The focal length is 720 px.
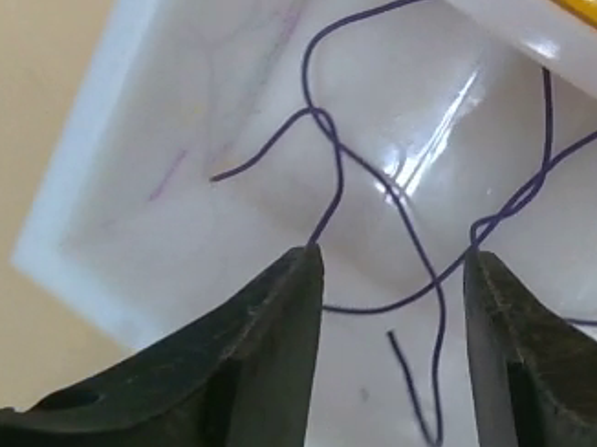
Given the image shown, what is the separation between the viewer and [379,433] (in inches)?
7.01

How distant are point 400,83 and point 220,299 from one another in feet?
0.272

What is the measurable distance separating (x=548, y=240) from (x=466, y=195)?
2.9 centimetres

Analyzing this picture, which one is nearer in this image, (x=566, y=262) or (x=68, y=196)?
(x=68, y=196)

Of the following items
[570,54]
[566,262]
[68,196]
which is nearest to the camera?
[570,54]

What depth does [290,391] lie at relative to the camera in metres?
0.119

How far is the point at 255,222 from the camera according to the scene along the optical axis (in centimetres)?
23.3

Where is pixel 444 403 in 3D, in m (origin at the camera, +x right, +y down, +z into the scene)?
(0.040, 0.050, 0.197)

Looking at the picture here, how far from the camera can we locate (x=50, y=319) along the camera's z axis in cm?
30.9

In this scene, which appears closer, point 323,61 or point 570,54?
point 570,54

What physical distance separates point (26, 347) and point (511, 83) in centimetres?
22.7

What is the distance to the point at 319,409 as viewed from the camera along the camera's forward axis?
7.03 inches

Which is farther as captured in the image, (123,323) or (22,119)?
(22,119)

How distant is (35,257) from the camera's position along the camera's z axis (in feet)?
0.637

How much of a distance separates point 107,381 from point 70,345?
0.234 m

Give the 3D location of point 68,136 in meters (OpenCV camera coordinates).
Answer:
(-0.054, -0.021, 0.180)

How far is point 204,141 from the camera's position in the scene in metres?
0.219

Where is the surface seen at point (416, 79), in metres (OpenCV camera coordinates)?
(0.036, -0.044, 0.213)

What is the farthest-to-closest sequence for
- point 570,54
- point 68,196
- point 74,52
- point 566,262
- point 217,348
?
point 74,52
point 566,262
point 68,196
point 570,54
point 217,348

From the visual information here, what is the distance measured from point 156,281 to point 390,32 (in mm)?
98

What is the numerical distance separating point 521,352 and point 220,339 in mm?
39

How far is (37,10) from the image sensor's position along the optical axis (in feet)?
0.873

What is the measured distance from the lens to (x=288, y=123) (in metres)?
0.234
